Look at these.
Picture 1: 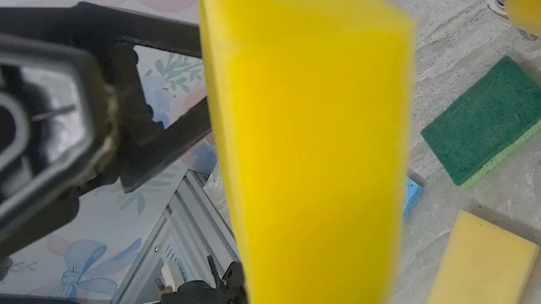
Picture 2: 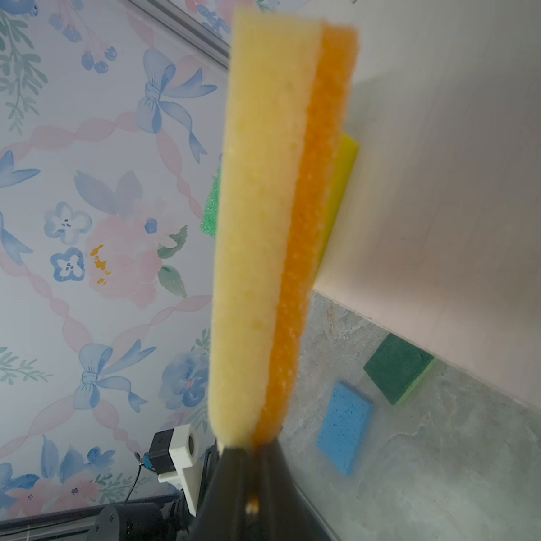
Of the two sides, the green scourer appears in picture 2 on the right.
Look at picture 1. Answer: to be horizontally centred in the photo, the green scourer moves left.
